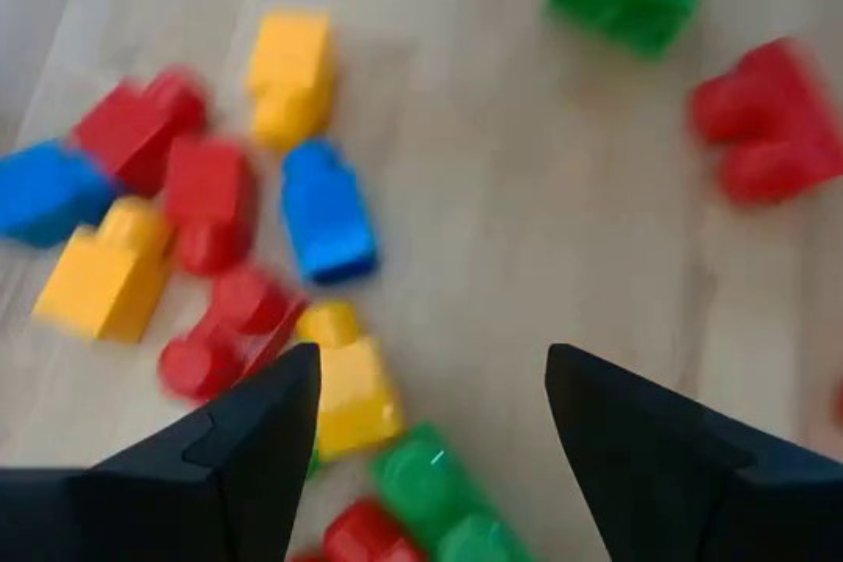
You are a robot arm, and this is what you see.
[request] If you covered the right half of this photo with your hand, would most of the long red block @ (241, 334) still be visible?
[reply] Yes.
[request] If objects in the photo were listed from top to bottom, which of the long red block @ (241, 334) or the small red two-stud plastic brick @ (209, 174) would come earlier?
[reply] The small red two-stud plastic brick.
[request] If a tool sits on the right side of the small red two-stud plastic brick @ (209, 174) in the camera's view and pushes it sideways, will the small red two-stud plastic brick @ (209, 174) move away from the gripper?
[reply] Yes.
